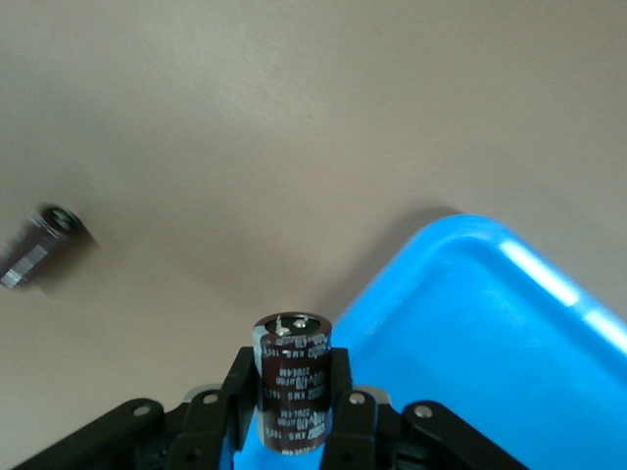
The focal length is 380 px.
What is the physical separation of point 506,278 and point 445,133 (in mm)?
98

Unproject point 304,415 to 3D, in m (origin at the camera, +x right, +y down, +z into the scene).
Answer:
(-0.005, 0.064, 0.138)

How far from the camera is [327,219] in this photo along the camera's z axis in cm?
25.6

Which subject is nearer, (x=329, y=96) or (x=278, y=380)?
(x=278, y=380)

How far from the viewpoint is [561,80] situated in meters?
0.23

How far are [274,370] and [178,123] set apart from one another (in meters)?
0.20

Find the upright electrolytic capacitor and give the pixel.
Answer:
[292,394]

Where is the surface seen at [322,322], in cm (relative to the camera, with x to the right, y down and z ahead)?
(0.2, 3.3, 14.9)

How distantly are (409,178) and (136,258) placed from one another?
203 millimetres

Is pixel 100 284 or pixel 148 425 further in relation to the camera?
pixel 100 284

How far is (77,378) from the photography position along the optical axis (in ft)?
0.96

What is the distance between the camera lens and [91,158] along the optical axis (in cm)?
27.9

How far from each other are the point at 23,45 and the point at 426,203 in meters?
0.32

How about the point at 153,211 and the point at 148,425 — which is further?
the point at 153,211

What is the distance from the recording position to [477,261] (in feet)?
0.78

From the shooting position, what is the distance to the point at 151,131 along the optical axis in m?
0.27

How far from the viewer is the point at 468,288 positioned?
242mm

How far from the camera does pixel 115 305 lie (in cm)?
28.5
